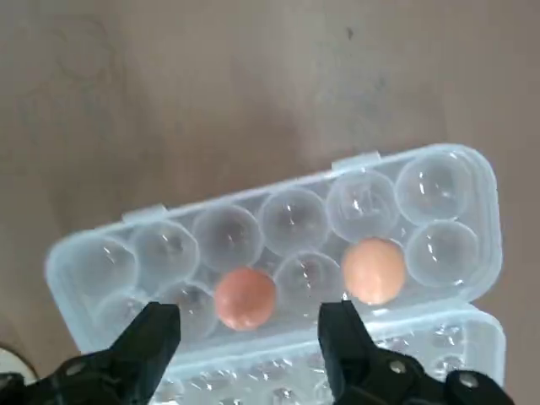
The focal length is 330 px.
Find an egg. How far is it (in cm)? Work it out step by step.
Pixel: (372, 263)
Edge pixels: (373, 238), (373, 304)
Span in the image = 304 - 238 = 66 px
Physical span ~ 4.3 cm
Distance = focal length * physical span / span in the image = 330 * 4.3 / 66 = 21.5 cm
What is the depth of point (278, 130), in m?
0.236
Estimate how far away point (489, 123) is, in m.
0.230
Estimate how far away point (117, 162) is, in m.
0.246
